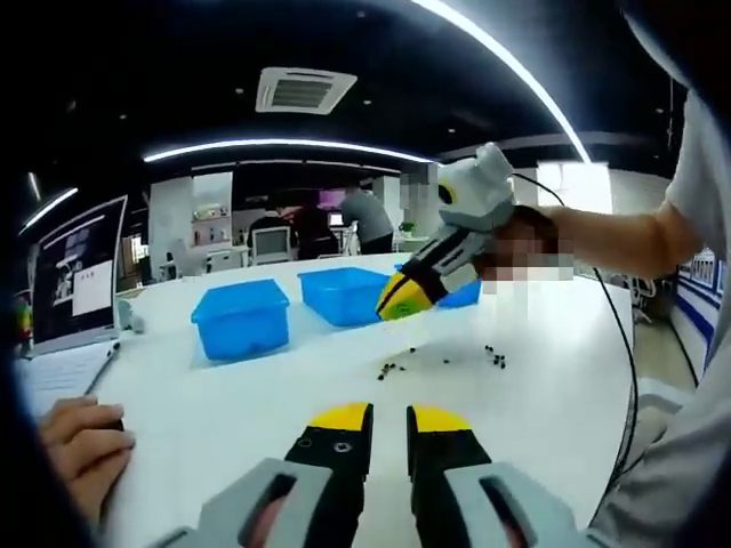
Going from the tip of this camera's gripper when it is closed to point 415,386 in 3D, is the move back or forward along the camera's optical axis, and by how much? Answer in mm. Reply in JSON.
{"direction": "forward", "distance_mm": 73}

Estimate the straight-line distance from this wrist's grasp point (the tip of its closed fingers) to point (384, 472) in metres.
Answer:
0.053

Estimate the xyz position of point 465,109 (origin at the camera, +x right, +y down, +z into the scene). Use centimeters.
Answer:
(109.9, -246.0, 231.3)

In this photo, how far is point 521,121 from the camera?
233.0 cm

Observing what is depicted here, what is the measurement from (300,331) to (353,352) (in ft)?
0.312

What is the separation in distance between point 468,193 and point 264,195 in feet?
16.432

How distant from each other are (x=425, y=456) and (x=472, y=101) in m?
3.373

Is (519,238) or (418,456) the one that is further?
(519,238)

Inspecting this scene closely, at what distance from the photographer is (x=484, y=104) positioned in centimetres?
211.5

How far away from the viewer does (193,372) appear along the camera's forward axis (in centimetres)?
18.9

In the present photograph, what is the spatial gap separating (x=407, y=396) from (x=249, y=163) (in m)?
5.300

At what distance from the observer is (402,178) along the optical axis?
5.194 meters

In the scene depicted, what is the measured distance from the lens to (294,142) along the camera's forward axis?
10.215 ft

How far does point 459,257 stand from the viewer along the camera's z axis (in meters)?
0.211

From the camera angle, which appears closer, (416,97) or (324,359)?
(324,359)

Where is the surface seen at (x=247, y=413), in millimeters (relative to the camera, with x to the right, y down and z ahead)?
(-105, 92, 150)

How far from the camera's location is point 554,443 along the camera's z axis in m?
0.110

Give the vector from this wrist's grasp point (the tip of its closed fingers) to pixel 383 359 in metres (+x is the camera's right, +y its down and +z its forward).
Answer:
(0.004, 0.015, 0.119)

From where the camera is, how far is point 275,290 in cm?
34.4

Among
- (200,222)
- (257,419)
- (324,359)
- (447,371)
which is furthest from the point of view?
(200,222)

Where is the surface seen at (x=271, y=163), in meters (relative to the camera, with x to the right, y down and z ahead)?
(-2.282, -2.727, 4.039)

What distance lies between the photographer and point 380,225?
2.508 meters

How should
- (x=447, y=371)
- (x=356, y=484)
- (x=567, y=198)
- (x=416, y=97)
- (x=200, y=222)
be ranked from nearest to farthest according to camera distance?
(x=356, y=484), (x=447, y=371), (x=416, y=97), (x=200, y=222), (x=567, y=198)

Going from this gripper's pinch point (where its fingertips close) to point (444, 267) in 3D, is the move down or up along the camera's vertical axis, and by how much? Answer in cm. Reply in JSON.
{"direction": "up", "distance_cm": 7.6}

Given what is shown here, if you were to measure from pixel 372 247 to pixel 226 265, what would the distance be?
1.944 meters

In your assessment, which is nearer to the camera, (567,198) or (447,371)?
(447,371)

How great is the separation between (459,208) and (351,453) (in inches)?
8.28
